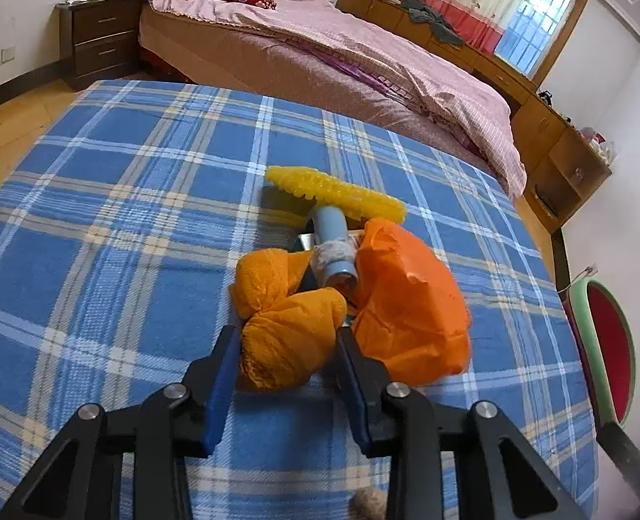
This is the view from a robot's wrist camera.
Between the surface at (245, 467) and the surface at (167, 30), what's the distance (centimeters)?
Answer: 156.7 cm
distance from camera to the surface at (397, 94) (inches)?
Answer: 30.0 in
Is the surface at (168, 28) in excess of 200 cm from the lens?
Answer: no
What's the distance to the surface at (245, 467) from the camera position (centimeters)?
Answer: 10.2 cm
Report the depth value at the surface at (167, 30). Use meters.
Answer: 0.946 m
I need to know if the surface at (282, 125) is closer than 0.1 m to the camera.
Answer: no
